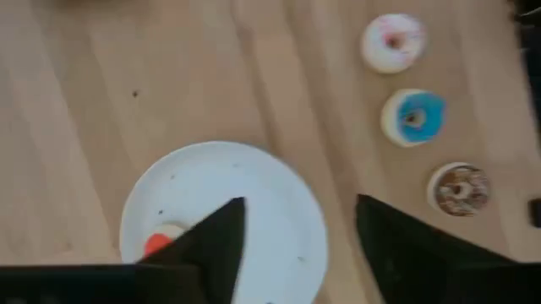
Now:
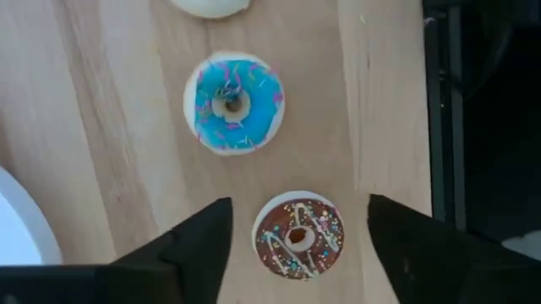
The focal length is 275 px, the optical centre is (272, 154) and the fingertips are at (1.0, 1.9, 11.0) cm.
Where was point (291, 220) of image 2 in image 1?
[454, 179]
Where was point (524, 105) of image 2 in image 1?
out of view
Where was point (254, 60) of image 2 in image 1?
[426, 92]
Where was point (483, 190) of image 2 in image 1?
out of view
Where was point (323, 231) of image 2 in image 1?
[476, 184]
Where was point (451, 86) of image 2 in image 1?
out of view
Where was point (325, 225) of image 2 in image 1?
[477, 180]
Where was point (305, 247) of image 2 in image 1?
[463, 196]
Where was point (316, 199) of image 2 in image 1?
[468, 165]
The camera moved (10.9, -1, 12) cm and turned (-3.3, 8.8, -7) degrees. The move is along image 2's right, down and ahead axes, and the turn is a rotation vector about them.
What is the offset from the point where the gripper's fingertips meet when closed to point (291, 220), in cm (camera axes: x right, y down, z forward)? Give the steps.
In image 1: (454, 179)
Lens distortion: small
With the camera's turn undone = (454, 179) rotated by (3.3, -8.8, 7) degrees = (395, 179)
Disparity in x = 395 - 291 = 104 px
Pixels from centre = 395 - 272 = 123 px
Depth = (focal length * move right - pixels from centre * move ahead) / disparity = (275 * 10.9 - 123 * 12) / 104 = (2997.5 - 1476) / 104 = 1521.5 / 104 = 14.6 cm
Right of the camera = (x - centre x) * depth / focal length = (291 - 272) * 14.6 / 275 = 1.0 cm
Down from the camera = (y - centre y) * depth / focal length = (220 - 154) * 14.6 / 275 = 3.5 cm
Offset = (right, down, depth) - fingertips = (1.0, 3.5, 14.6) - (1.0, 1.9, 11.0) = (0.0, 1.6, 3.6) cm
If I closed now, would that point be between the fingertips? no
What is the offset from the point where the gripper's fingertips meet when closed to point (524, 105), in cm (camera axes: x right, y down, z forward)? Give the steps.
In image 1: out of view, so can't triangulate
Estimated depth: about 14.7 cm
Right of the camera: about 13.7 cm
Down from the camera: about -2.7 cm
Offset = (right, down, depth) - fingertips = (13.7, -2.7, 14.7) - (1.0, 1.9, 11.0) = (12.7, -4.6, 3.7) cm
If I closed now, would that point be between the fingertips? no
